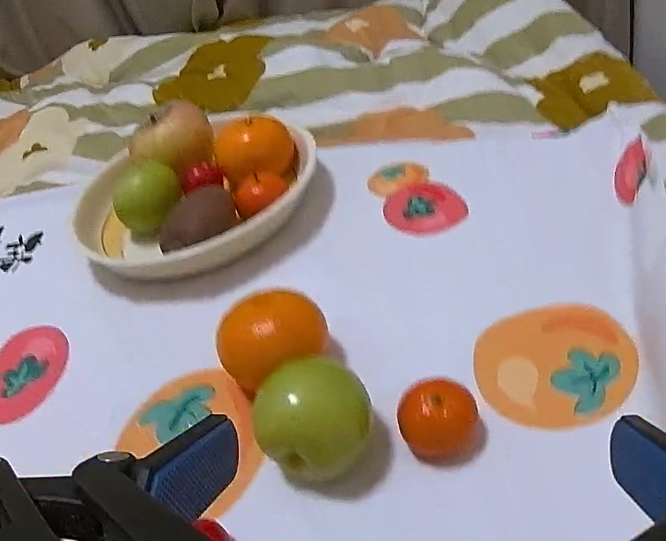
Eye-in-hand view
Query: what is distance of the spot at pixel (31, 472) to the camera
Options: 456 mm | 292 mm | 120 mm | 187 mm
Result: 292 mm
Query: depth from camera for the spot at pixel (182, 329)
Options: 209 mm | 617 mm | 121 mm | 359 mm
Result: 359 mm
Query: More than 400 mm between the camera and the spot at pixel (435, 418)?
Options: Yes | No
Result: No
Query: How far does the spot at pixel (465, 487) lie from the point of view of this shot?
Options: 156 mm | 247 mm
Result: 247 mm
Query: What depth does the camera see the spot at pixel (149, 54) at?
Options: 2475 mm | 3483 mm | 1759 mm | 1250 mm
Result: 1250 mm
